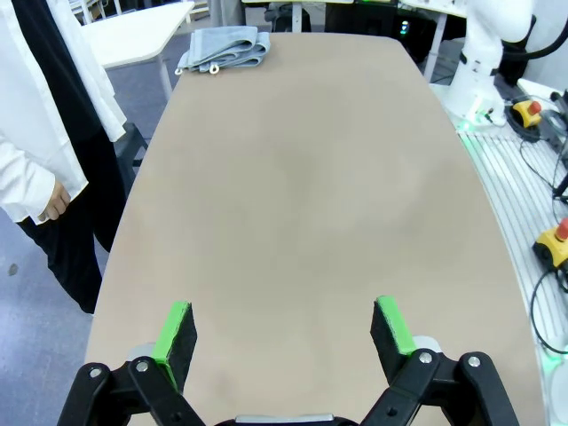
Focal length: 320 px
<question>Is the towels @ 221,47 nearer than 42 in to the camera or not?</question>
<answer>Yes.</answer>
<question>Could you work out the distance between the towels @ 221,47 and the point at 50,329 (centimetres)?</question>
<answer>Around 144.3 cm, point to point.</answer>
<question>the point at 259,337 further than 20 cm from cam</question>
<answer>Yes.</answer>
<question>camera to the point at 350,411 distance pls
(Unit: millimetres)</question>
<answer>Its depth is about 302 mm.</answer>
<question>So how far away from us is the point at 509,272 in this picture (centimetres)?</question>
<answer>Close to 39.0 cm.</answer>
